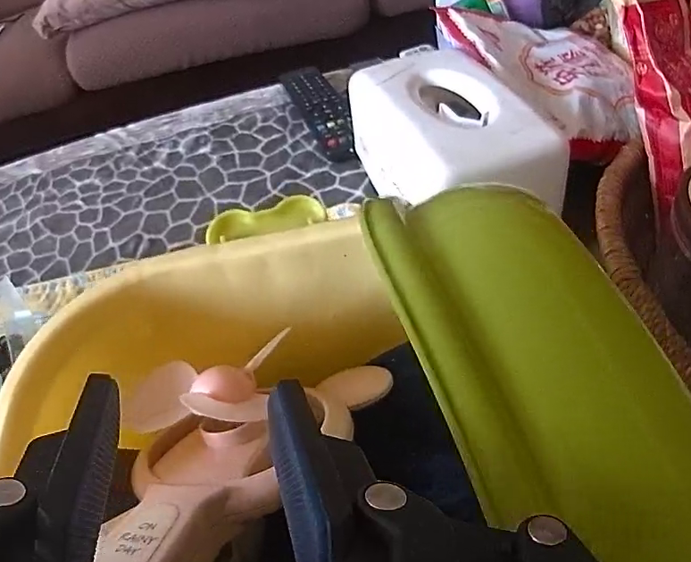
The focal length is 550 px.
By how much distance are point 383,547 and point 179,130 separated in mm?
592

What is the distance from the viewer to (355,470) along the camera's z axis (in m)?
0.09

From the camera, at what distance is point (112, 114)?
1.04 meters

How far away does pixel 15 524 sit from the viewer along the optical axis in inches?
2.51

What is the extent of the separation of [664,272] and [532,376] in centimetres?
24.3

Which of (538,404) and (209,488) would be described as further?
(209,488)

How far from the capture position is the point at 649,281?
33.0cm

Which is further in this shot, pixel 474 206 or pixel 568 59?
pixel 568 59

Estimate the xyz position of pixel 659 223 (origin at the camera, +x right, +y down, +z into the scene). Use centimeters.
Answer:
(24.7, -3.8, 37.4)

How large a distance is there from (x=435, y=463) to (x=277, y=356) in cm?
9.3

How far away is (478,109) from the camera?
39.2 centimetres

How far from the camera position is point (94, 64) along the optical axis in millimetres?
949

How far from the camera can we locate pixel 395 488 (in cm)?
8.5

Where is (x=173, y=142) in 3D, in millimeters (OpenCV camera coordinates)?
(-186, -154, 573)

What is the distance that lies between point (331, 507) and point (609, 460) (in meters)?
0.07

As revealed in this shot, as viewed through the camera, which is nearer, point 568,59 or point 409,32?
point 568,59

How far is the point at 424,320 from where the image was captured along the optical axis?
139 mm

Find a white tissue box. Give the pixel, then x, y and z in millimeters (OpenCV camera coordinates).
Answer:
[456, 136], at (78, -94, 358)
